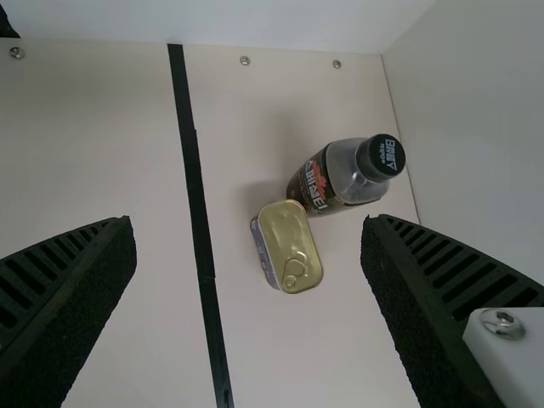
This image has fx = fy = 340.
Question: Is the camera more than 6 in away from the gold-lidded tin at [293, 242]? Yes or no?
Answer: Yes.

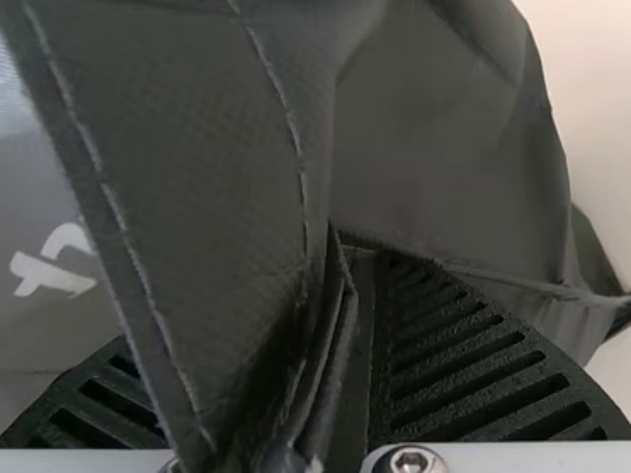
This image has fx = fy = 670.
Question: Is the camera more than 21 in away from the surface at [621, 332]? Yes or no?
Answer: No.

